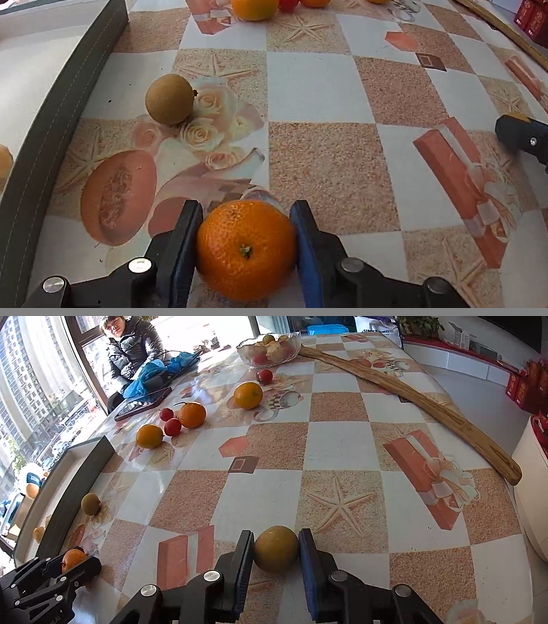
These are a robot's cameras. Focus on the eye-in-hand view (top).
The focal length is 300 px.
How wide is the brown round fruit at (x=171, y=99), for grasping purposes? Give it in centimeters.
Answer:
2.7cm
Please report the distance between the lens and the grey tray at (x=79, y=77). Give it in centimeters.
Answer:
15.7cm
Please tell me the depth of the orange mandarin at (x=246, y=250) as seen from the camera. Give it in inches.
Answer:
3.5in
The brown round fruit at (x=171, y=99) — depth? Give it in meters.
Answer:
0.146m
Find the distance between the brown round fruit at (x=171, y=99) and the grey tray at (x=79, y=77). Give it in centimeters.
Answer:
6.6cm
